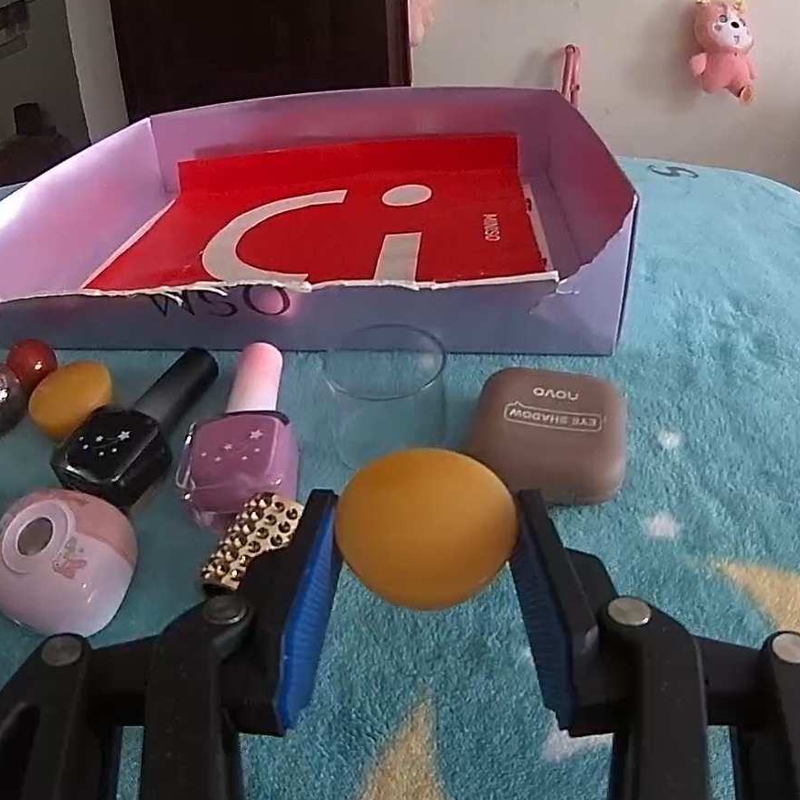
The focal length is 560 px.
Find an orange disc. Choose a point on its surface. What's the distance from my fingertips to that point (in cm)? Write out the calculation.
Where the fingertips would meet: at (427, 517), depth ≈ 12.9 cm
Orange disc: at (423, 519), depth ≈ 10.8 cm
Forward = object depth - fingertip depth = 10.8 - 12.9 = -2.1 cm
Right of the fingertips ≈ -0.1 cm
Down from the fingertips ≈ -0.6 cm
Distance = √(forward² + right² + down²) = √((-2.1)² + (-0.1)² + (-0.6)²) = 2.2 cm
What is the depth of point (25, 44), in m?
2.912
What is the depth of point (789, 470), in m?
0.159
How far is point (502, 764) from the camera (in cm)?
10.0
